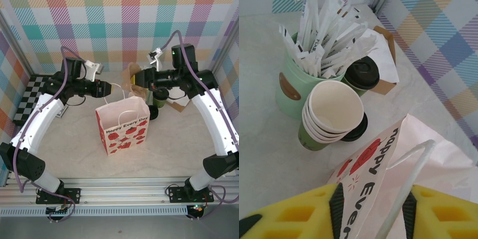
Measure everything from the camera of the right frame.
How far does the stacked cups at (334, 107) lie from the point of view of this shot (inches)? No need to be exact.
Around 15 in
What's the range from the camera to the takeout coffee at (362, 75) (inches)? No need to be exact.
Around 16 in
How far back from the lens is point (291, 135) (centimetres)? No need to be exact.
Around 41 cm
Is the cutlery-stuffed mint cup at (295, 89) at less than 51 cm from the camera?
Yes
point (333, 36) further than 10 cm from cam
Yes
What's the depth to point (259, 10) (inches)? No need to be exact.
Around 19 in
